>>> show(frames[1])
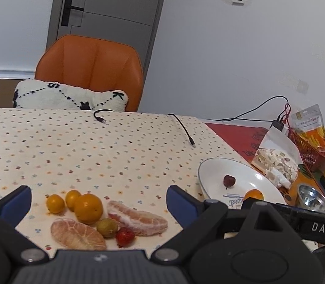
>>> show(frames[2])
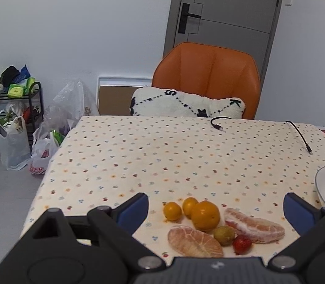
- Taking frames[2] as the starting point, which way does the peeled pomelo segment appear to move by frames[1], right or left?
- left
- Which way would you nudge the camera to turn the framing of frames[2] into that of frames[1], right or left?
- right
